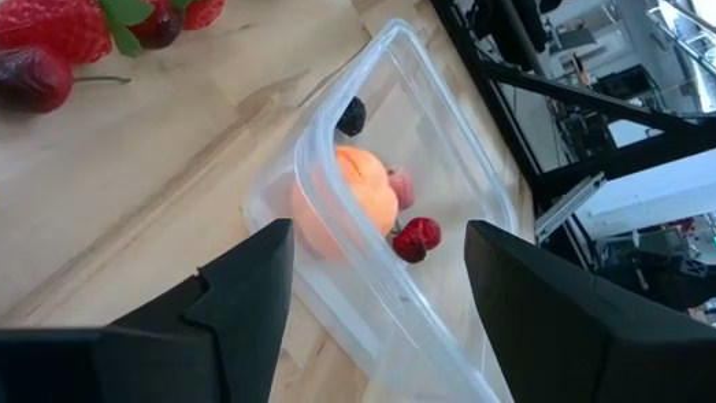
Q1. How far to the left or right of where the gripper is pointing is the dark berry at column 155, row 32? Round it. Tell me briefly.
A1. 8 centimeters left, more or less.

Q2. Vertically, in the tool's frame, how far is it from the tool tip's line to the dark berry at column 155, row 32? Round it. Tell me briefly.
A2. I'd say 4 centimeters up.

Q3. Depth reading at the dark berry at column 155, row 32? Round it. Tell me briefly.
A3. Looks like 18 centimeters.

